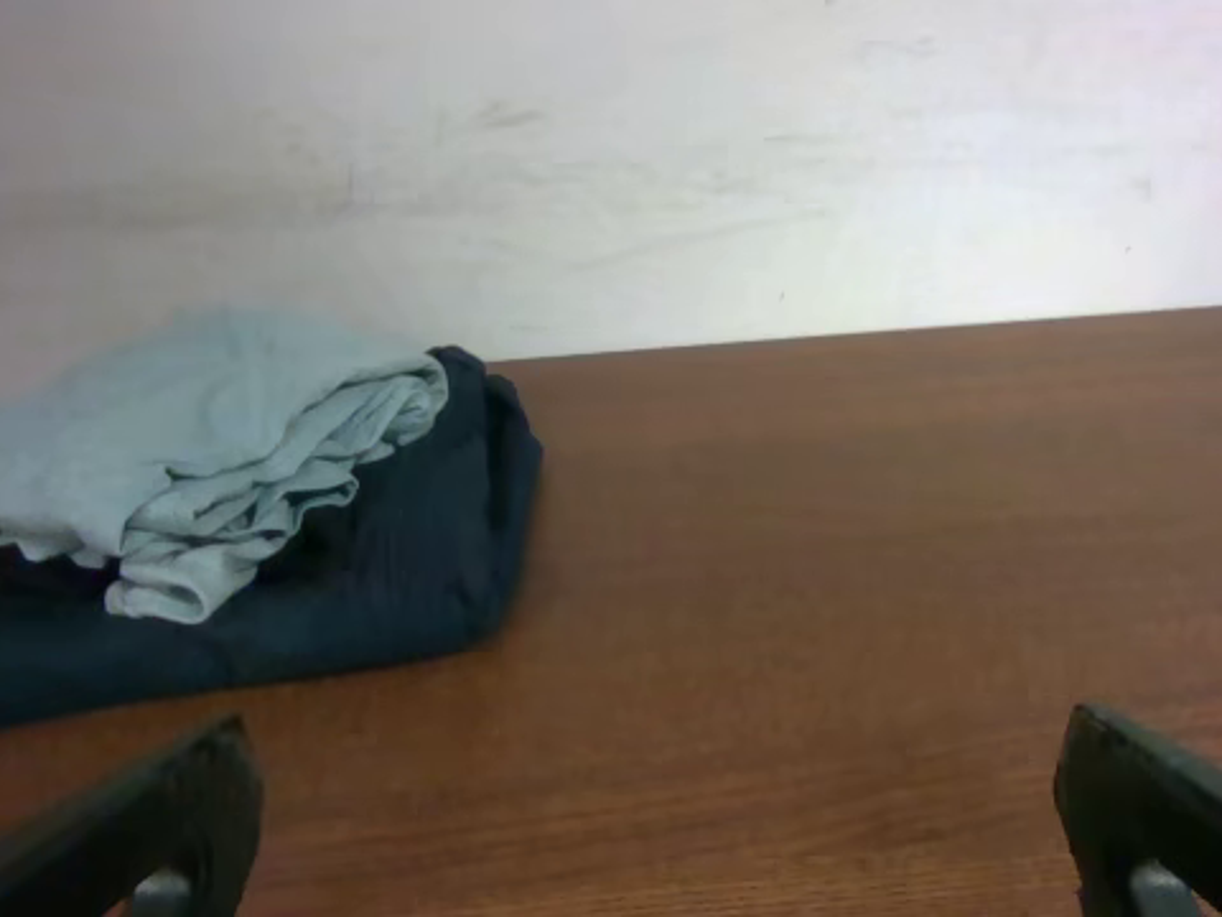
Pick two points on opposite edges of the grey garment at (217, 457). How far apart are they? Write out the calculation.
True span ≈ 20.3 cm
Endpoints: (10, 544), (438, 366)
Span in the image = √((438 − 10)² + (544 − 366)²) = 464 px
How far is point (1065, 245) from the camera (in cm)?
61.0
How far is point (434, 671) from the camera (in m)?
0.344
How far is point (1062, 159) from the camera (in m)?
0.578
